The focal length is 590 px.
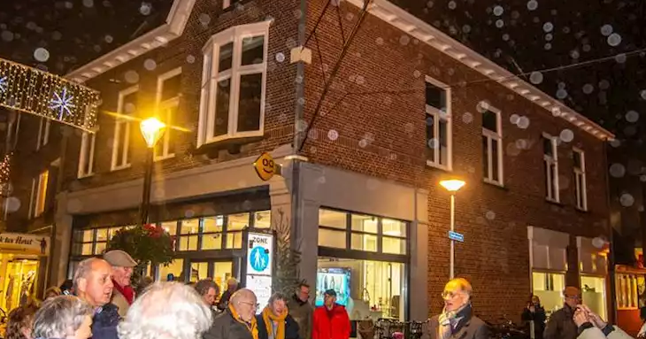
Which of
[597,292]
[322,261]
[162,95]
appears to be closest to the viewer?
[322,261]

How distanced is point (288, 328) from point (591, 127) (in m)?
18.8

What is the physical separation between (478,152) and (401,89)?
3.73 m

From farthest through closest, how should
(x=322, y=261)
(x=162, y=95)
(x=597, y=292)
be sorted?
(x=597, y=292)
(x=162, y=95)
(x=322, y=261)

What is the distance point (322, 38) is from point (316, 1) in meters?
0.87

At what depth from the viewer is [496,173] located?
18302 millimetres

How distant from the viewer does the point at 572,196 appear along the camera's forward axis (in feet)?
71.8

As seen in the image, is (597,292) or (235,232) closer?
(235,232)

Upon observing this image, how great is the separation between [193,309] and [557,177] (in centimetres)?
2100

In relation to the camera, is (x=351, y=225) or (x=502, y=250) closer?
(x=351, y=225)

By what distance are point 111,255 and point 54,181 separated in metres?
18.8

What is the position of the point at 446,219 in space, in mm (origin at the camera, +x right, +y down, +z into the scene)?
(3313, 1344, 15803)

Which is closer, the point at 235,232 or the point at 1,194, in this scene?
the point at 235,232

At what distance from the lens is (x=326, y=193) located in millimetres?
12959

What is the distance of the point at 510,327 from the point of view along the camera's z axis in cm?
1594

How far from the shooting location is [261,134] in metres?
13.4

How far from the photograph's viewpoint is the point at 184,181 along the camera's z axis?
15106 mm

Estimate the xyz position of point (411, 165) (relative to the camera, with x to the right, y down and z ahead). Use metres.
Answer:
(2.25, -0.12, 15.05)

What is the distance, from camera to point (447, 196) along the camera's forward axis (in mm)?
16016

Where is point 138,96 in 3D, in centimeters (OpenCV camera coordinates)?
(-551, -218, 1788)

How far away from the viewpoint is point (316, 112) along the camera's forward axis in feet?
42.4

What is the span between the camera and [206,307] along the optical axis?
2.33 meters

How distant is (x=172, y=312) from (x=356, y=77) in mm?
12304
